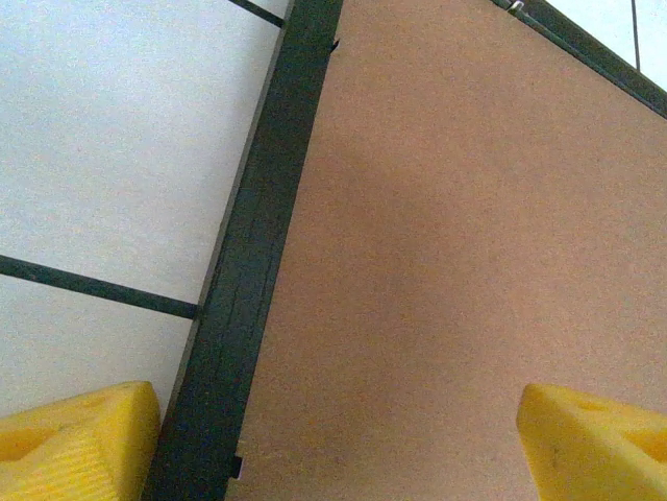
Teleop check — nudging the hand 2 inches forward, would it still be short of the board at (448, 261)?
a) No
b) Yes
b
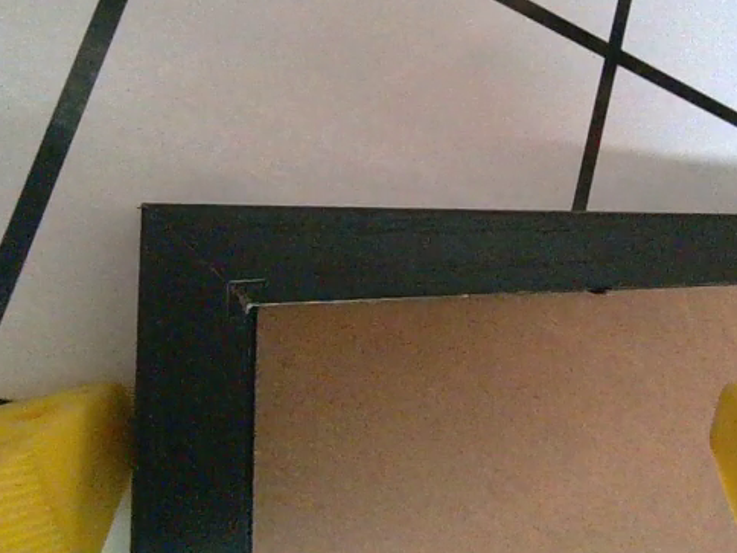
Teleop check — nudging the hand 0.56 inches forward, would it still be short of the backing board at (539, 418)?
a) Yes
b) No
a
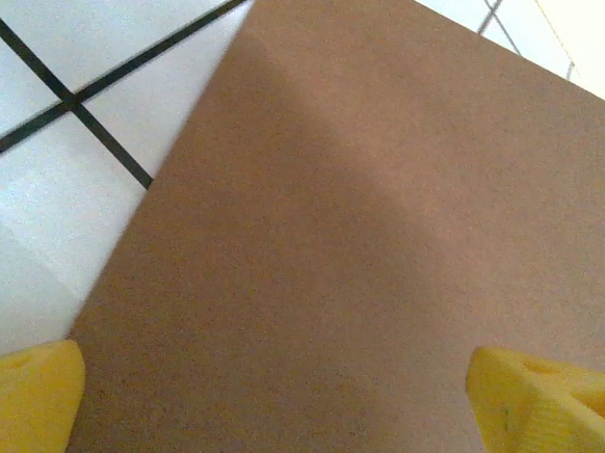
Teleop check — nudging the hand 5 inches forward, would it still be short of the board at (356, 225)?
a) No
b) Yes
a
